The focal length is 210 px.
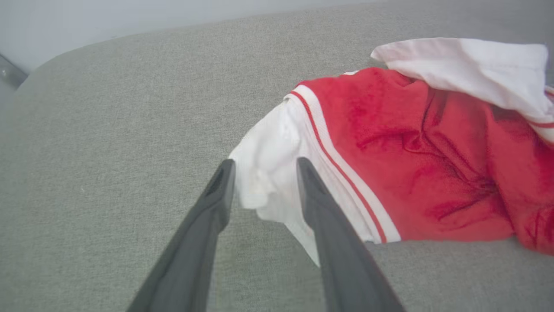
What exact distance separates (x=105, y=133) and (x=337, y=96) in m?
0.236

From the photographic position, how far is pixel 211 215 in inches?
2.96

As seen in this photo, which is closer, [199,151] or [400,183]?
[400,183]

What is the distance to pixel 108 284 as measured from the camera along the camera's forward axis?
6.12 inches

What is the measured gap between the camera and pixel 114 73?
10.65 inches

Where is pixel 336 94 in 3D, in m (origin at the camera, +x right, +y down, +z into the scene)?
(0.050, -0.046, 0.176)

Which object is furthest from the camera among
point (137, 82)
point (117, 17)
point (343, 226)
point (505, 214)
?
point (117, 17)

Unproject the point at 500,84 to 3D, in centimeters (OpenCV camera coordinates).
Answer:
(14.6, -4.2, 12.9)

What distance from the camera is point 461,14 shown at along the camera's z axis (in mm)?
300

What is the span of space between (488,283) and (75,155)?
38.1 cm

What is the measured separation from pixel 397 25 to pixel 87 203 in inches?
16.47

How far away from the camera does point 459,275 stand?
14.9cm

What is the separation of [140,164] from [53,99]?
185 mm

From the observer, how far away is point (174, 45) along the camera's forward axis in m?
0.294

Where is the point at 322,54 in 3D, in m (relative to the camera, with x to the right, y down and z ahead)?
(0.057, -0.117, 0.258)

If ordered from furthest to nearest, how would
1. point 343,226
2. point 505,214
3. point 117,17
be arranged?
point 117,17 > point 505,214 > point 343,226

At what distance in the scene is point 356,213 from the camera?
0.511 feet

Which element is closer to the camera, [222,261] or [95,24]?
[222,261]

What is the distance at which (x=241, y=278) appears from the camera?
15.4 centimetres

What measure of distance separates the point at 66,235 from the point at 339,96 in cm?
26.1

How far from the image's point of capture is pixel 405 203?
0.158m

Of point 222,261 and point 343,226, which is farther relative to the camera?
point 222,261

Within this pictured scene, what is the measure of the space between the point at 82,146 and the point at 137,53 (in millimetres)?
153
